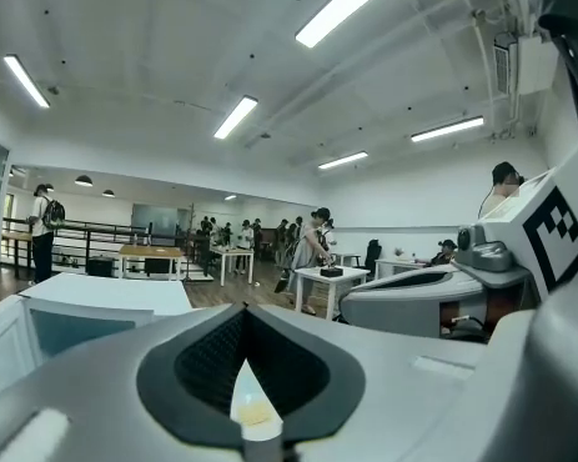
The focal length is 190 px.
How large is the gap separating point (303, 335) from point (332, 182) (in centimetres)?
582.4

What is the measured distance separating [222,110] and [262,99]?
0.826 m

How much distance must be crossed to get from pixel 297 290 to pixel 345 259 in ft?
10.456

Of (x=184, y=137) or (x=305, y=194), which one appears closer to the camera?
(x=184, y=137)

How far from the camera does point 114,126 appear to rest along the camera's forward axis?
2.220 metres

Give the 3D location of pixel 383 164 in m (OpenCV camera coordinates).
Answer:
(2.435, -1.608, 4.498)

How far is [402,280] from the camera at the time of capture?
6.56 inches

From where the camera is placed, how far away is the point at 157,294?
1.413 feet

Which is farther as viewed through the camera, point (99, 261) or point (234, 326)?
point (99, 261)

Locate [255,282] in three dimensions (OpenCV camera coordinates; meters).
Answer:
(-0.716, 1.158, 4.081)

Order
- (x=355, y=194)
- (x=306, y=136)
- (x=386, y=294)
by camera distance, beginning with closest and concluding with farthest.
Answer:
(x=386, y=294) < (x=306, y=136) < (x=355, y=194)

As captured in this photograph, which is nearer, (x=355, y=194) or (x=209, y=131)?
(x=209, y=131)

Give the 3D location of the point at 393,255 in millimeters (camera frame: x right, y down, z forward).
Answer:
(2487, 595, 4386)

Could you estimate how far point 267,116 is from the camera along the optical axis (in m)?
3.222

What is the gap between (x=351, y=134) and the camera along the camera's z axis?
12.182ft

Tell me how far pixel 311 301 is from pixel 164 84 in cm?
453.9

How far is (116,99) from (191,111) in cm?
148.0

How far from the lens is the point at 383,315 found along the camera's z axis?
0.406 feet

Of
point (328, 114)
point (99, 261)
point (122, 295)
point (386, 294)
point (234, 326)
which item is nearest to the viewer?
point (234, 326)

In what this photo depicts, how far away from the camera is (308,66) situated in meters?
2.093

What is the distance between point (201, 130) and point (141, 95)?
4.876 ft

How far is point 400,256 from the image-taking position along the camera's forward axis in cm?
410.2

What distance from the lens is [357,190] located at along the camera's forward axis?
5.043 meters
